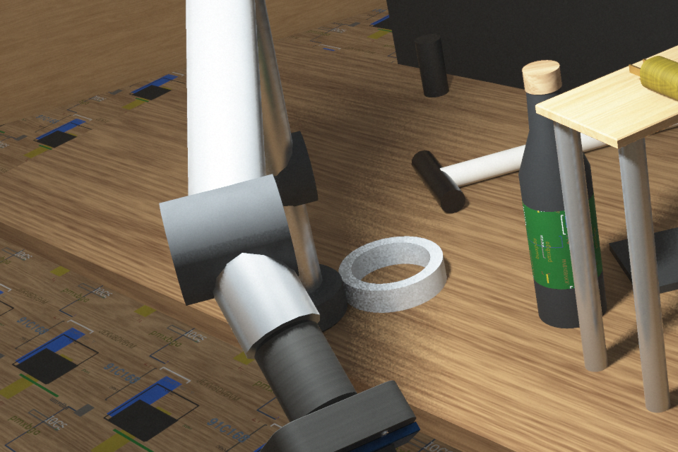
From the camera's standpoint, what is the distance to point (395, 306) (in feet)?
4.154

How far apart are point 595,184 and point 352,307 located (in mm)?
303

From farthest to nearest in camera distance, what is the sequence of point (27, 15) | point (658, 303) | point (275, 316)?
point (27, 15) → point (658, 303) → point (275, 316)

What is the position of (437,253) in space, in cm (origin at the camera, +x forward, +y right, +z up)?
(130.1, 9.3, -2.6)

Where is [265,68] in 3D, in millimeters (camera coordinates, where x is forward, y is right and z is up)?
(1118, -60, 128)

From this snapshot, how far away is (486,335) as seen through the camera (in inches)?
47.45

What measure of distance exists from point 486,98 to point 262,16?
2.030ft

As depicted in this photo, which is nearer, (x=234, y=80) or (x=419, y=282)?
(x=234, y=80)

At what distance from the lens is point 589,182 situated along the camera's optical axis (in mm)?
1141

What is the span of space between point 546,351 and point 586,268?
11.3 cm

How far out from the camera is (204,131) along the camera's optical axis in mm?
871

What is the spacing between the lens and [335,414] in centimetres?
77.5

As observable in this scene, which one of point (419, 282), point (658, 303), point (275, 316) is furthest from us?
point (419, 282)

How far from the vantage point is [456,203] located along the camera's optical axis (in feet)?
4.637

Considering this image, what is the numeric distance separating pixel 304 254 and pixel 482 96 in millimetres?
509

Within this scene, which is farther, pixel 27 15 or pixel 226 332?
pixel 27 15

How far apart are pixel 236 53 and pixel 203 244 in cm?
17.0

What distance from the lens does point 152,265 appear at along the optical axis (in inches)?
56.79

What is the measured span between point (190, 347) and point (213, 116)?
203.7cm

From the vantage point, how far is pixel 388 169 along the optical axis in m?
1.539

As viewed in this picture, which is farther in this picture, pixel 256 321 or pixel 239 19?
pixel 239 19

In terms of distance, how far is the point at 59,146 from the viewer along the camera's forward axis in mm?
1787

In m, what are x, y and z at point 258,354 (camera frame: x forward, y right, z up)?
(0.803, -0.047, -0.075)
